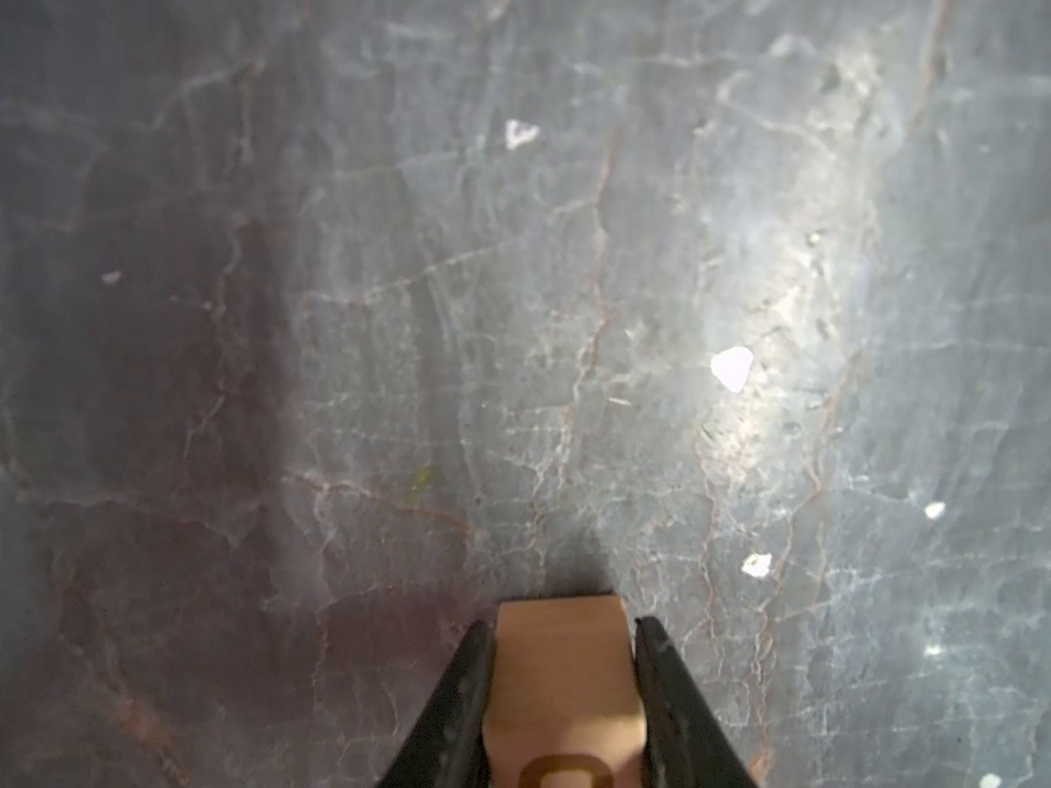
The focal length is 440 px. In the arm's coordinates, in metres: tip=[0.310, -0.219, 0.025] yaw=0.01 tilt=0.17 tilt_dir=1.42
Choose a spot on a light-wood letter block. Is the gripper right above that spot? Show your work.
Light-wood letter block: pixel (563, 675)
Spot straight below the gripper: (565, 641)
Error right in the picture ≈ -0.001 m
Error up in the picture ≈ 0.003 m
Picture right, in the arm's axes = (cos(yaw), sin(yaw)) = (cos(0.01), sin(0.01)) = (1.000, 0.010)
Picture up, in the arm's axes = (-sin(yaw), cos(yaw)) = (-0.010, 1.000)
Move = error right · picture right + error up · picture up = -0.001 · (1.000, 0.010) + 0.003 · (-0.010, 1.000) = (-0.001, 0.003) m
Target = tip + move = (0.310, -0.219) + (-0.001, 0.003) = (0.309, -0.216) m
Length of the move = √((-0.001)² + 0.003²) = 0.003 m
Lined up (within 0.02 m)? 0.003 < 0.02, so yes
